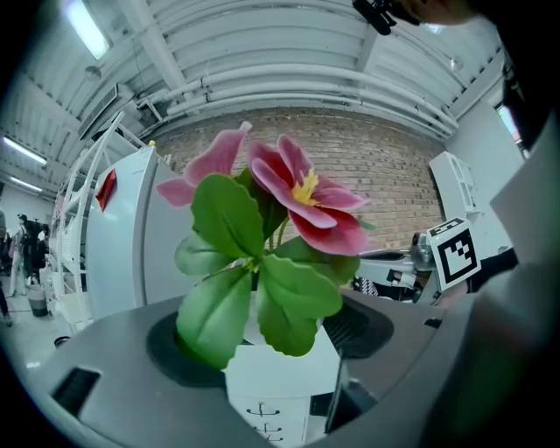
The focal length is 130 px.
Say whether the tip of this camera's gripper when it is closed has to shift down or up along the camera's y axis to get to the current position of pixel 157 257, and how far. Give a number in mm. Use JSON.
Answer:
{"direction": "down", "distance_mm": 77}

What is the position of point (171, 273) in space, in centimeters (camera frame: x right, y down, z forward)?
(-46.3, 21.2, 45.0)

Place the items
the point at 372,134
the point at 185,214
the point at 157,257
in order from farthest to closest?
the point at 372,134
the point at 185,214
the point at 157,257

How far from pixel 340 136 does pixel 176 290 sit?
165.6 cm

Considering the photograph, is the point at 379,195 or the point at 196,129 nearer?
the point at 379,195

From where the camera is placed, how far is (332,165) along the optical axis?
1.005m

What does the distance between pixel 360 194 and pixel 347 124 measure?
32.74 inches

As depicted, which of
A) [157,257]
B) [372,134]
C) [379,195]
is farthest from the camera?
[372,134]

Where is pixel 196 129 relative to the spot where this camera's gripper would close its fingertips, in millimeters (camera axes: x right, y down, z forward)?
(-923, -1096, 1015)

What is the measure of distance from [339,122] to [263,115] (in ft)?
2.578

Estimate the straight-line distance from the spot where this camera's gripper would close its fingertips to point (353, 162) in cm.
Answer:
126.1

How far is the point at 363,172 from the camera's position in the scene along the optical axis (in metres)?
0.996

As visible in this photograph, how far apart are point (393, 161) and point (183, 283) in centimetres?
193.0

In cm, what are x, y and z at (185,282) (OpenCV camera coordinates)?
(-45.8, 28.6, 53.5)

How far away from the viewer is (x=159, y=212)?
418 millimetres

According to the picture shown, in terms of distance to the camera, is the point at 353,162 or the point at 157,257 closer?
the point at 157,257

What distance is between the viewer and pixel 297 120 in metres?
1.113

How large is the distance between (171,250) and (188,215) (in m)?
0.209

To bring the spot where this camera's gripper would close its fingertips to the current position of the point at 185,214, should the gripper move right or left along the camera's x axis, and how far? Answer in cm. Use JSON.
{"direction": "left", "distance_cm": 48.4}

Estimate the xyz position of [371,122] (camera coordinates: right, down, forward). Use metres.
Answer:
(1.077, -1.200, 1.140)

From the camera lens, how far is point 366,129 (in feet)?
3.629

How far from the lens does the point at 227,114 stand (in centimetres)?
115.4

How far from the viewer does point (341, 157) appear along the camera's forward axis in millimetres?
1024

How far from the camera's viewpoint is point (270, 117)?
1124mm

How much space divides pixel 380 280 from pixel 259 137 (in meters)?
1.297

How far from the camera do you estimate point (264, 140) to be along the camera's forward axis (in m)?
1.060
